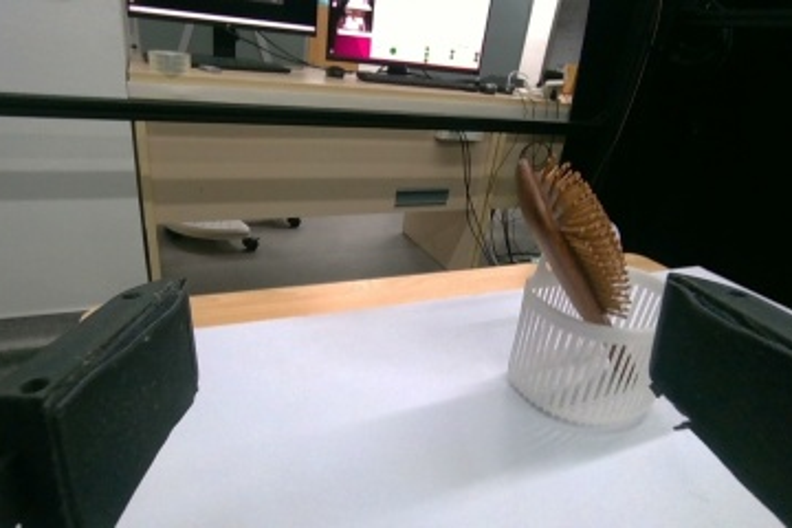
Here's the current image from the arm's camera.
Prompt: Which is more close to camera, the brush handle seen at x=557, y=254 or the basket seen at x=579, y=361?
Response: brush handle

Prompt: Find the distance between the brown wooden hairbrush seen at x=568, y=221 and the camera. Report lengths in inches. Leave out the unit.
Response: 11.2

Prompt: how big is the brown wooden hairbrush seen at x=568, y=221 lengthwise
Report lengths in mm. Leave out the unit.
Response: 110

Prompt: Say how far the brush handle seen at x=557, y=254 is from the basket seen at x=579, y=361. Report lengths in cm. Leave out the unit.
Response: 10.2

